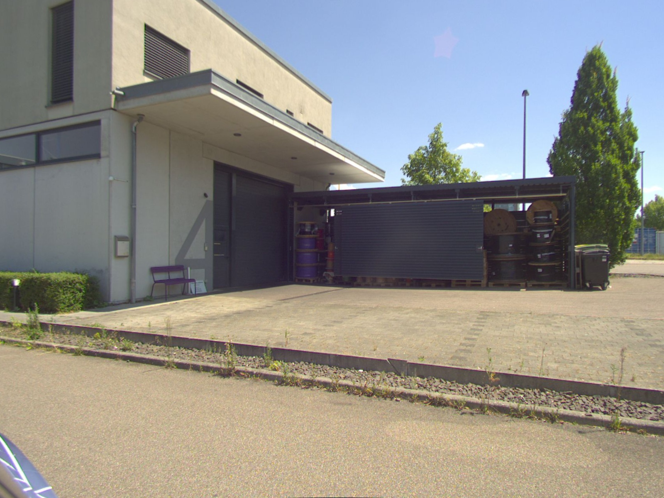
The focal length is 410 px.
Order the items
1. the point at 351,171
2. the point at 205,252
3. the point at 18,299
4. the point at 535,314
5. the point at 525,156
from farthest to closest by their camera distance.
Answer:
the point at 525,156, the point at 351,171, the point at 205,252, the point at 18,299, the point at 535,314

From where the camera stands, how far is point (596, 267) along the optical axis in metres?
12.5

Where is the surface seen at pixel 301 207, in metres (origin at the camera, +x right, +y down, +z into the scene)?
(-1.24, -1.67, 17.16)

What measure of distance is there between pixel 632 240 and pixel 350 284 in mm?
11711

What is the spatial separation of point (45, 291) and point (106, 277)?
4.17 ft

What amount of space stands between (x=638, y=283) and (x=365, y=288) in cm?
938

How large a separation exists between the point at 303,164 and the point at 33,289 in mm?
9521

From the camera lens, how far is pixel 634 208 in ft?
52.6

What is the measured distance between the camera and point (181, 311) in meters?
9.34

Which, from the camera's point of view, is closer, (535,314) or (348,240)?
(535,314)

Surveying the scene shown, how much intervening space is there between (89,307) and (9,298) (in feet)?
7.00

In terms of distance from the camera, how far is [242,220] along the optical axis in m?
15.4

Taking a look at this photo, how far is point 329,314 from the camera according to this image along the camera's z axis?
8838 millimetres

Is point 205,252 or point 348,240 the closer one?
point 205,252

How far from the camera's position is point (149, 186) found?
11.2 m

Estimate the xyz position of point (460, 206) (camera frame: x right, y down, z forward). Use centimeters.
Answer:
(450, -145, 1442)

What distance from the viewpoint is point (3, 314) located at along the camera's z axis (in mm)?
9291

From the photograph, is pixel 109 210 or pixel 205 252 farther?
pixel 205 252

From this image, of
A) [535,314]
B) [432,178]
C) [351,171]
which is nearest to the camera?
[535,314]

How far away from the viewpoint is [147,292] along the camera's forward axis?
11.1 metres

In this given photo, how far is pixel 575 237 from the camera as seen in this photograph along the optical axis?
12.9 meters

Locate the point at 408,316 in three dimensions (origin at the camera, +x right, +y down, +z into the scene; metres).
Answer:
(1.55, 1.33, 8.41)

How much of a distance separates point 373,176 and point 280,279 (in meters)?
6.05
